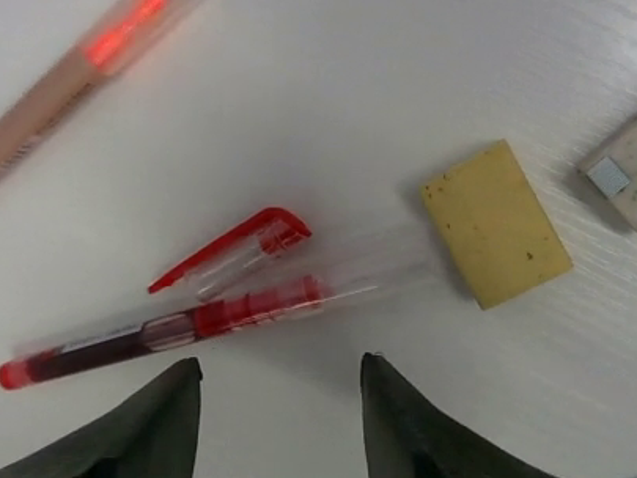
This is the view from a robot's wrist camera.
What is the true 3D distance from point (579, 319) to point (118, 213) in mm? about 123 mm
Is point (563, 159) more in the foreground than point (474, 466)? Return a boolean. false
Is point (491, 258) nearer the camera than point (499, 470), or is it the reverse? point (499, 470)
